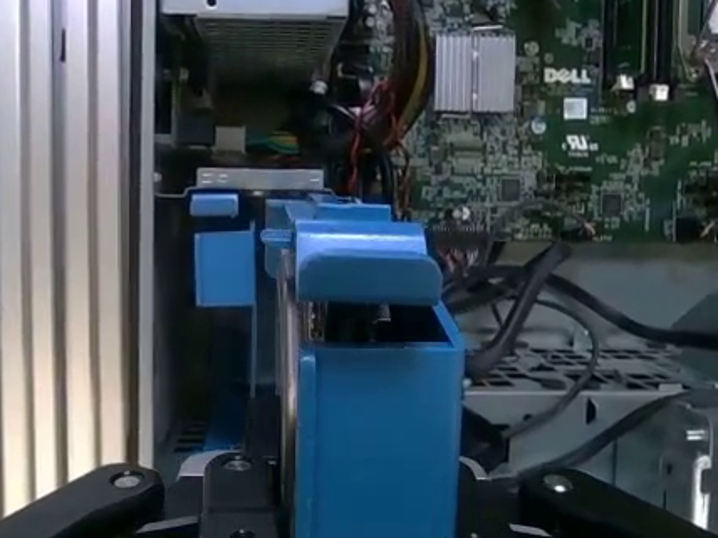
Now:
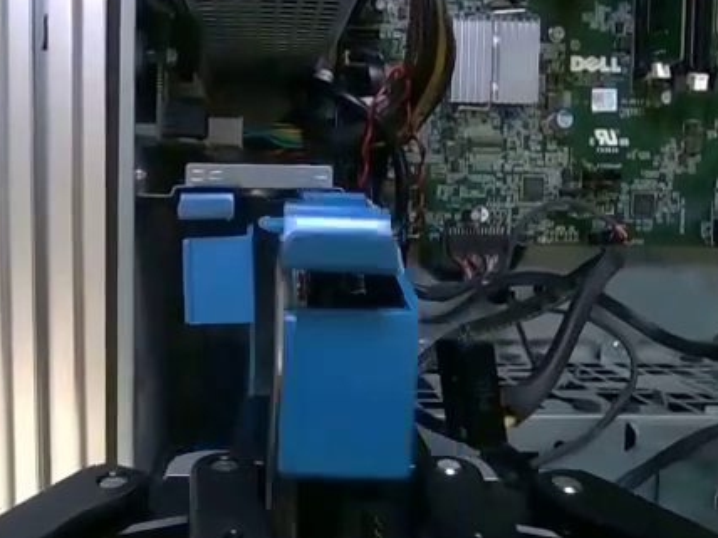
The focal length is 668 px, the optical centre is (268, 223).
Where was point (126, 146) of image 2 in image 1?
[147, 154]
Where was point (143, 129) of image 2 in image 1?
[160, 139]
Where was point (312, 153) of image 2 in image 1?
[307, 157]
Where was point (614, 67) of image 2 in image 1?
[584, 79]
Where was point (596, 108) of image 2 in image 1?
[568, 115]
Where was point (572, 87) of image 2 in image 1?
[546, 97]
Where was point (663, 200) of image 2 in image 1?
[629, 200]
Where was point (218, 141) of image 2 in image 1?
[224, 147]
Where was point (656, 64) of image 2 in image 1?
[621, 76]
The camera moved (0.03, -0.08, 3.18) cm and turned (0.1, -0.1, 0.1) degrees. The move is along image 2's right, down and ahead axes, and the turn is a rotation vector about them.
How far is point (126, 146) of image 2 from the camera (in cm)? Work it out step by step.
Same point in image 1: (147, 154)
Lens distortion: small
With the camera's turn undone = (147, 154) rotated by (-0.1, 0.1, -0.1) degrees = (148, 155)
Shift in x = 148 - 126 = 22 px
Pixels from centre = 148 - 268 = -120 px
Depth = (focal length * move right - pixels from centre * move ahead) / shift = (668 * 0.03 - (-120) * 3.18) / 22 = (20.04 - (-381.6)) / 22 = 401.64 / 22 = 18.3 cm
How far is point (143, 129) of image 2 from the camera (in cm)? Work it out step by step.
Same point in image 1: (160, 139)
Lens distortion: small
With the camera's turn undone = (160, 139) rotated by (-0.1, 0.1, -0.1) degrees = (161, 140)
Shift in x = 161 - 143 = 18 px
Pixels from centre = 161 - 268 = -107 px
Depth = (focal length * move right - pixels from centre * move ahead) / shift = (668 * 0.03 - (-107) * 3.18) / 18 = (20.04 - (-340.26)) / 18 = 360.3 / 18 = 20.0 cm
